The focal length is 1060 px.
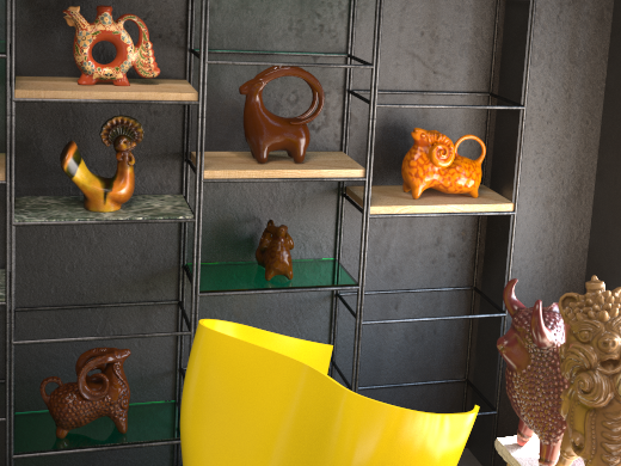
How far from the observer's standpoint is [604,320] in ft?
7.25

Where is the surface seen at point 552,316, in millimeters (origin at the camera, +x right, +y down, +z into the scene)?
(568, 196, 2471)

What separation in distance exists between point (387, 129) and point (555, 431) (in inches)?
49.4

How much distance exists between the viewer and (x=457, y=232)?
3.56 m

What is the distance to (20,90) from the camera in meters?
2.83

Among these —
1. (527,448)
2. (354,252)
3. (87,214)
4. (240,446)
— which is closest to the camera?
(240,446)

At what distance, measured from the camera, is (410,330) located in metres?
3.62

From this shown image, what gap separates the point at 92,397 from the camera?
3.17 m

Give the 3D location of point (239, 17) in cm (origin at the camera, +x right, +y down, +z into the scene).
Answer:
(-21, -65, 317)

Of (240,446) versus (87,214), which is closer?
(240,446)

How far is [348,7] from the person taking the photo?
325 centimetres

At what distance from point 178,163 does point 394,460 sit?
1.47 m

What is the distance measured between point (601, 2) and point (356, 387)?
1.44 meters

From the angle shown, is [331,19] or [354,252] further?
[354,252]

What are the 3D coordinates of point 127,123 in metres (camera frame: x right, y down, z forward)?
(-0.52, -0.31, 3.03)

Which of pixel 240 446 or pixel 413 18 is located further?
pixel 413 18

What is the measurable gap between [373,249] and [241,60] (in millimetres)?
766

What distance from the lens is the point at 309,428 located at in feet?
7.15

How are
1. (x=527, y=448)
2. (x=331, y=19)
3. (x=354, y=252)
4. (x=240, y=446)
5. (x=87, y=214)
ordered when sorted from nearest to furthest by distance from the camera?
(x=240, y=446)
(x=527, y=448)
(x=87, y=214)
(x=331, y=19)
(x=354, y=252)

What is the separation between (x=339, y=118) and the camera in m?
3.34

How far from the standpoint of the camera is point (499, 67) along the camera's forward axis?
343cm

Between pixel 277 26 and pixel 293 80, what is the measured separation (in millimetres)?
175

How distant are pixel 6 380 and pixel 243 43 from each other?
3.83 feet
